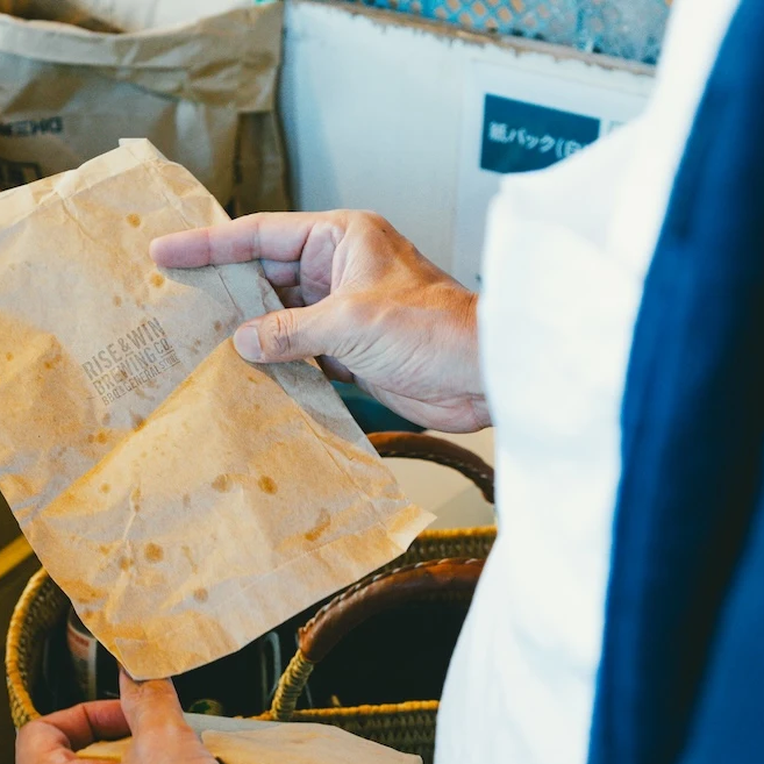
### Work out how far the blue label sign is from the camera's viewpoint. (in cm) Roughly is fine. Tell me briefly.
Approximately 146 centimeters.

